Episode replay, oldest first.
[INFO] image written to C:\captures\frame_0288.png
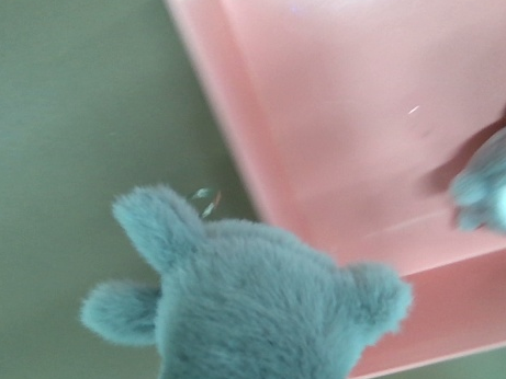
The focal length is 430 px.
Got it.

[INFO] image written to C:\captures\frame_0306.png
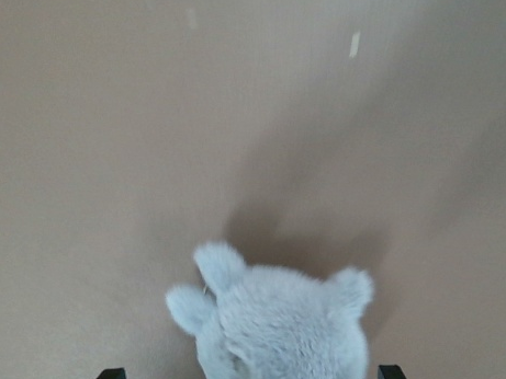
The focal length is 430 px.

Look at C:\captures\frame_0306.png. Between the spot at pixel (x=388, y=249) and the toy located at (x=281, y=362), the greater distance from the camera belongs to the spot at pixel (x=388, y=249).
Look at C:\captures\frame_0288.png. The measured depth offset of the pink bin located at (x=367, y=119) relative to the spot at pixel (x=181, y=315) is 218 mm.
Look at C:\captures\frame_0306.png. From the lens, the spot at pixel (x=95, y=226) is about 243 mm away.
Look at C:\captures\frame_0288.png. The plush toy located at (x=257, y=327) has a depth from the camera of 106 mm.
